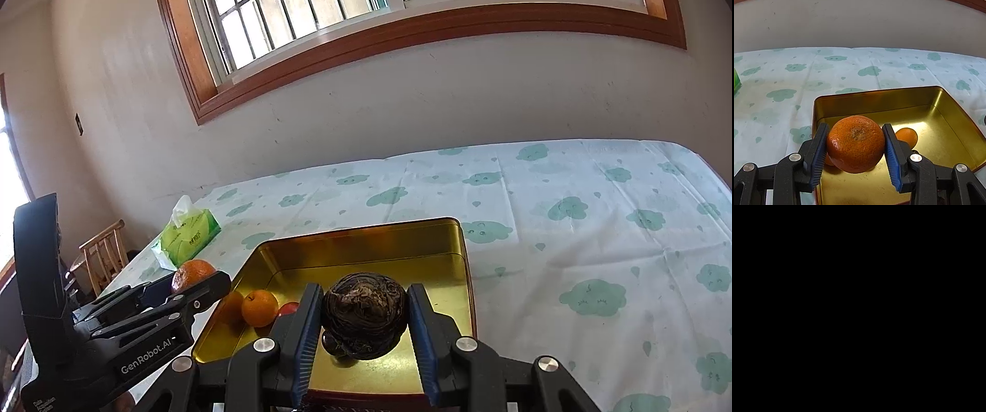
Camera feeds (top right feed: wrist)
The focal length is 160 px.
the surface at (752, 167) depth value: 2.6 in
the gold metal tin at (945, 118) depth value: 11.1 in
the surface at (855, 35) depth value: 24.3 in
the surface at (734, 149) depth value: 7.8 in
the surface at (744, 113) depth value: 10.3 in
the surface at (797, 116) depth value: 10.8 in
